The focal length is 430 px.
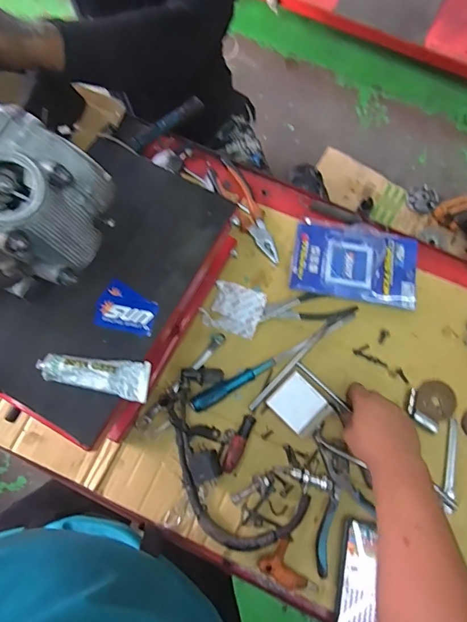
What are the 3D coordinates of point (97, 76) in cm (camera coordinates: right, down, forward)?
(-19.3, -33.4, 60.4)

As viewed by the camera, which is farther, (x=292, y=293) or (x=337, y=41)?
(x=337, y=41)

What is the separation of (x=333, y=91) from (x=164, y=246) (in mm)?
1353

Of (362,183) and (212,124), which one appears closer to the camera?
(212,124)

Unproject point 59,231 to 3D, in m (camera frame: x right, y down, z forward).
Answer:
(-0.142, -0.065, 0.348)

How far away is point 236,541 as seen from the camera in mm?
588

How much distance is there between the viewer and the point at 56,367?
1.598 feet

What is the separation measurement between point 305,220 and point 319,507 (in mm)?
450

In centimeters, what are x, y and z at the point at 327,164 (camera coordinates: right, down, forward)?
(33.2, -51.6, 150.0)

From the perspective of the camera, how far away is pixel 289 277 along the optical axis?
69.5 centimetres

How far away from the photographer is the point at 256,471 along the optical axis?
2.069ft

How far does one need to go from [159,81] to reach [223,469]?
2.034 feet

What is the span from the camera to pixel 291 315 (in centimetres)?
68.5

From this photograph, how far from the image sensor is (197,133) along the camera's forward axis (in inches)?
46.48

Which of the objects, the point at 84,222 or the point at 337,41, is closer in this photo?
the point at 84,222

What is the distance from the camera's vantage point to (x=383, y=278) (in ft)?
2.28

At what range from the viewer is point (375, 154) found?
153.7 centimetres

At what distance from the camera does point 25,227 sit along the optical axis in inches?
12.77

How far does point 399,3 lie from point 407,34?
0.11 metres

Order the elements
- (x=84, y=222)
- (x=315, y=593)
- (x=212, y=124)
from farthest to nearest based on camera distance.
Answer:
(x=212, y=124) > (x=315, y=593) > (x=84, y=222)

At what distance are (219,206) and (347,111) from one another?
126.7cm

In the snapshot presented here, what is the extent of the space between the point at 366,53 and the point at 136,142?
1.25 metres

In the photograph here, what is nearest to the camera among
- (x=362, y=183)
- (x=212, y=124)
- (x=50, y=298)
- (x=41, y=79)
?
(x=50, y=298)
